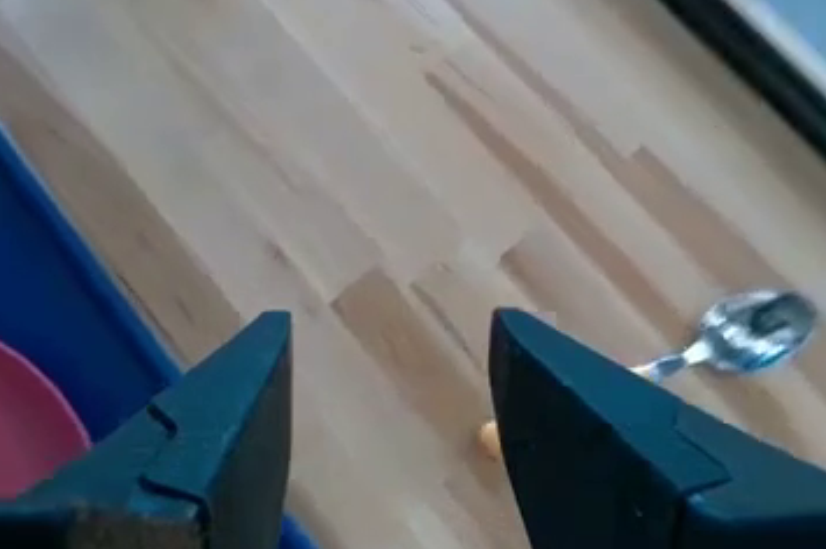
### How far ahead along the tool axis is the spoon @ 757,326 from the TCP? In mm, please.
270

### Where is the spoon @ 757,326 left-right relative to the gripper fingers, and how far? In mm, please.
226 right

